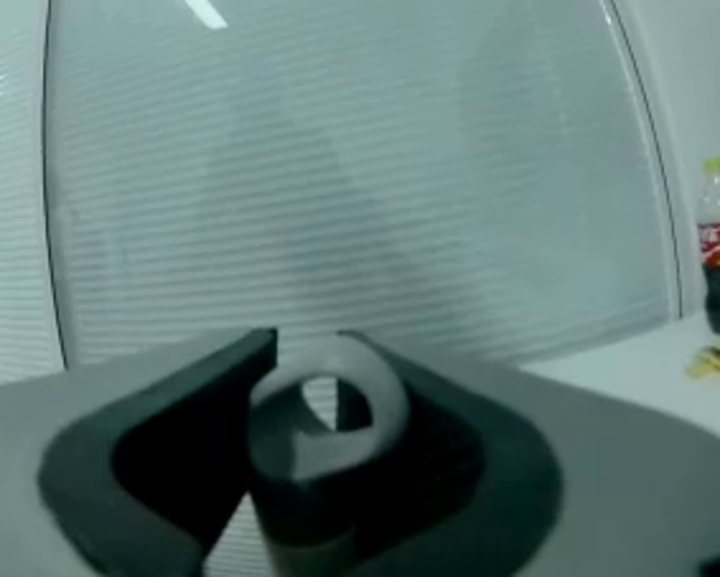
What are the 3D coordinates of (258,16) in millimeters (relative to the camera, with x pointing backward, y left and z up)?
(-533, 176, 461)

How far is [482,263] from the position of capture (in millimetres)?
611

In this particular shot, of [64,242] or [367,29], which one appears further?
[64,242]

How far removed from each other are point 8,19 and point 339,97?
85.9 centimetres

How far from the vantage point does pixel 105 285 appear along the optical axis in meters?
0.66

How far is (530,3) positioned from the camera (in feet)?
1.66

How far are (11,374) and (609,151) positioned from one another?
1.28 meters

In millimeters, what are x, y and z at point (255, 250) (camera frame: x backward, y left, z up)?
(-625, 171, 58)

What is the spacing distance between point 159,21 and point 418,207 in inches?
23.47

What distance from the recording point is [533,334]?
63.3 centimetres

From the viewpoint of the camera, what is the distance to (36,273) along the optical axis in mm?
657

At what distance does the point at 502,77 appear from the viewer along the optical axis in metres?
0.54

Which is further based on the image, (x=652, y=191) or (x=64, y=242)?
(x=64, y=242)

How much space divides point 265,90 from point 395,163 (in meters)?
0.25

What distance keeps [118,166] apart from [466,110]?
0.63 m

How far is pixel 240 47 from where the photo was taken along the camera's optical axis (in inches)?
21.53

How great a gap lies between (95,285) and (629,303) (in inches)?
37.46

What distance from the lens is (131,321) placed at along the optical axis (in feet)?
2.19

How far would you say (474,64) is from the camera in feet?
1.77

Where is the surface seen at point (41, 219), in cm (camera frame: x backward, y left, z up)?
(-62.7, 63.5, 9.3)

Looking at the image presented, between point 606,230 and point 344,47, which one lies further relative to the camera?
point 606,230
